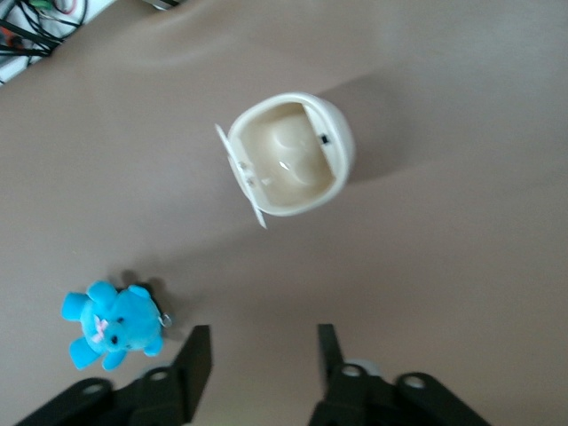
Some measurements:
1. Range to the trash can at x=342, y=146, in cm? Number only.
37
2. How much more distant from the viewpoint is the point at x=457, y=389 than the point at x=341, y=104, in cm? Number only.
8
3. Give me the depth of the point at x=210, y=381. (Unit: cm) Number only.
73
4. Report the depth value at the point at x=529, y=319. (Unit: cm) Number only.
49
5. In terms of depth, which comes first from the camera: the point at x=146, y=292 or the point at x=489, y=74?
point at x=489, y=74
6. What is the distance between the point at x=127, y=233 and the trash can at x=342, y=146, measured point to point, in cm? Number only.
50
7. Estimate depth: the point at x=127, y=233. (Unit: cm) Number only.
68
